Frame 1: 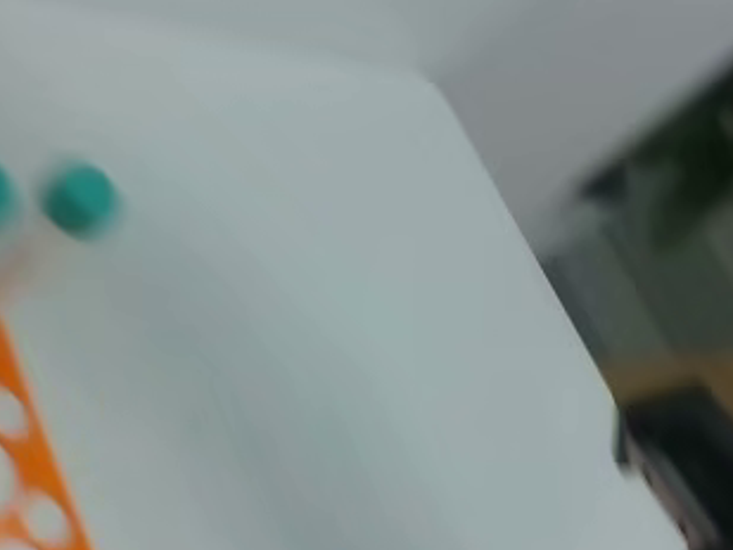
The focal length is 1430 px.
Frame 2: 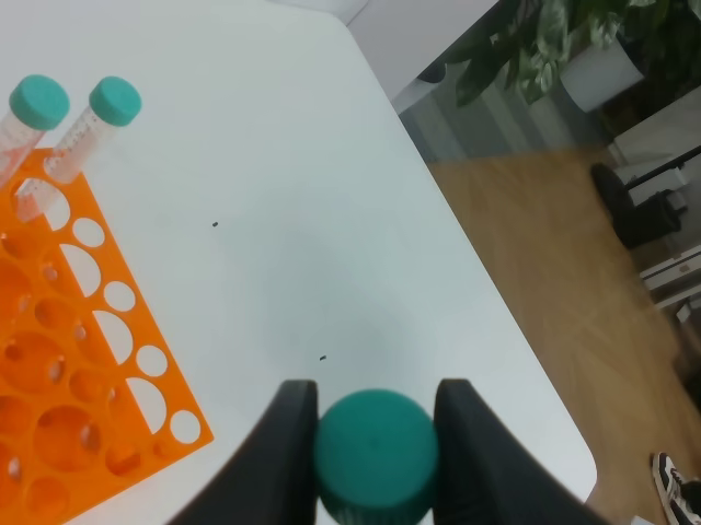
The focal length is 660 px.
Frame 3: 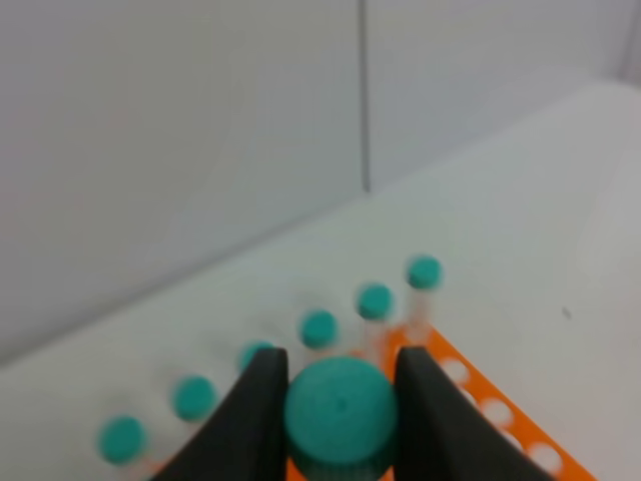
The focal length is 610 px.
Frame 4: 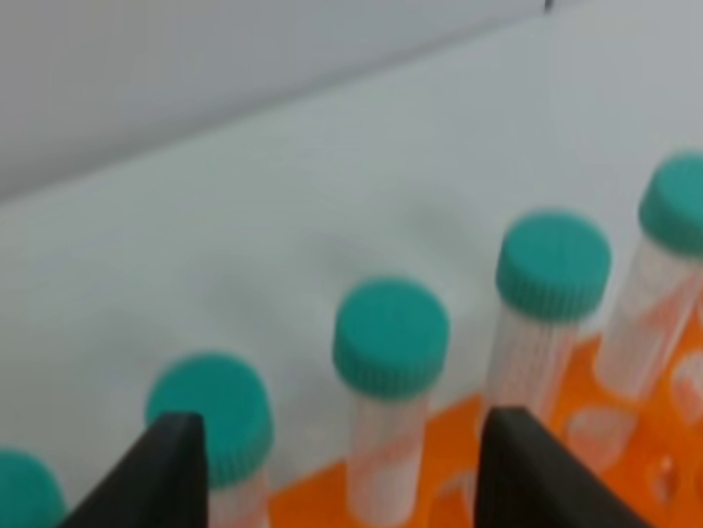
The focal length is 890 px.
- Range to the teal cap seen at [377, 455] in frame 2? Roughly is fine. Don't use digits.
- Four inches.
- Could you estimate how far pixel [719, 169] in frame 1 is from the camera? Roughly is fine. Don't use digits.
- Sixty-five inches.
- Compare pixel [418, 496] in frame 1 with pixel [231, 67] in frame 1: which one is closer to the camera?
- Pixel [418, 496] in frame 1.
